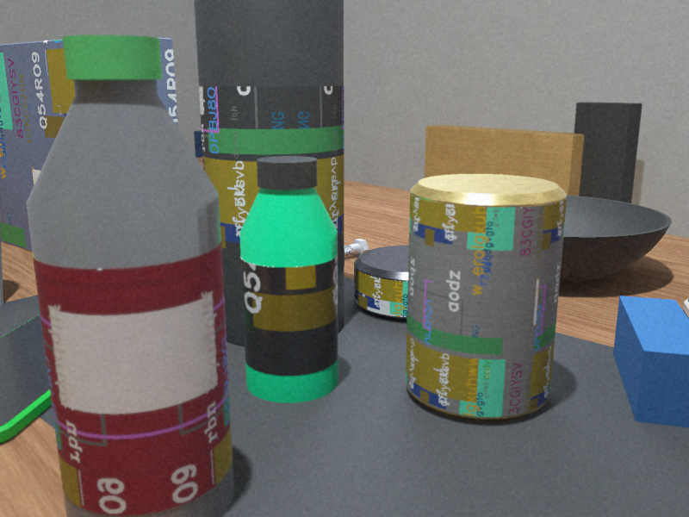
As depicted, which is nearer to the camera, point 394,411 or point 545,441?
point 545,441

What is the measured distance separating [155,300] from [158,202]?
0.102 ft

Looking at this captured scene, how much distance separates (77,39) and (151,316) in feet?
0.290

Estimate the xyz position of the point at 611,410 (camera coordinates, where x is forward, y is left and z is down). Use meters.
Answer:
(0.328, -0.132, 0.075)

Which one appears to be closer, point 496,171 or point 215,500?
point 215,500

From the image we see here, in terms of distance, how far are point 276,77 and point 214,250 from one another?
0.166 metres

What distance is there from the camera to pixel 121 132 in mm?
206

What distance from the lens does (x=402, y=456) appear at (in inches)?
11.36

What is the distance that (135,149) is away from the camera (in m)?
0.206

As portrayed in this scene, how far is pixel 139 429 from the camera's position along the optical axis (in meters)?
0.218

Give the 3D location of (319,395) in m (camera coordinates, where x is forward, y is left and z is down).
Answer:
(0.341, 0.013, 0.070)

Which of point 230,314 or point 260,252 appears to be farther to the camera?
point 230,314

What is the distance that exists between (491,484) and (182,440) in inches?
4.95

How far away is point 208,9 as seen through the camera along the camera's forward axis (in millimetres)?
365

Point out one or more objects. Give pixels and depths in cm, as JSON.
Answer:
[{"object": "can", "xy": [483, 294], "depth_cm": 29.7}, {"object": "block", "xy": [654, 359], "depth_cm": 30.8}, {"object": "bottle", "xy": [289, 285], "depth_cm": 32.0}, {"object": "bolt", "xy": [356, 247], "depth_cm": 60.9}]

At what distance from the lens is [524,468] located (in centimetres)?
27.9

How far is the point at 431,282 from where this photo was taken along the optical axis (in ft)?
1.013

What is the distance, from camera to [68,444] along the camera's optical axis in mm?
226
